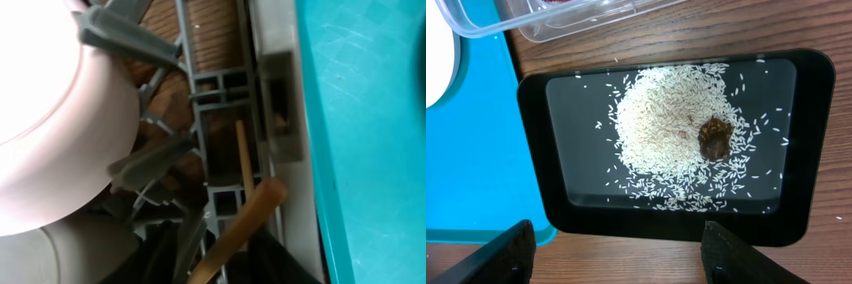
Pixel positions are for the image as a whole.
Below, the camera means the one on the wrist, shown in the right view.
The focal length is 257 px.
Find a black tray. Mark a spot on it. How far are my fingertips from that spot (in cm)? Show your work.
Where the fingertips would meet: at (616, 235), depth ≈ 9.5 cm
Black tray: at (537, 158), depth ≈ 28.5 cm
Forward = object depth - fingertip depth = 28.5 - 9.5 = 19.0 cm
Right of the fingertips ≈ -8.8 cm
Down from the fingertips ≈ -1.6 cm
Straight-line distance = √(forward² + right² + down²) = √(19.0² + (-8.8)² + (-1.6)²) = 21.0 cm
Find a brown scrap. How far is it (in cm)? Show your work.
Pixel: (714, 137)
Edge pixels: (710, 160), (718, 118)
Size in the image = √((718 - 710)² + (160 - 118)²) = 43 px
Actual size ≈ 4.2 cm
Distance from the camera = focal length · actual size / size in the image = 257 · 4.2 / 43 = 25.1 cm
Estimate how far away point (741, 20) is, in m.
0.22
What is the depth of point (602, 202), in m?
0.32
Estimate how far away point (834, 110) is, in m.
0.23
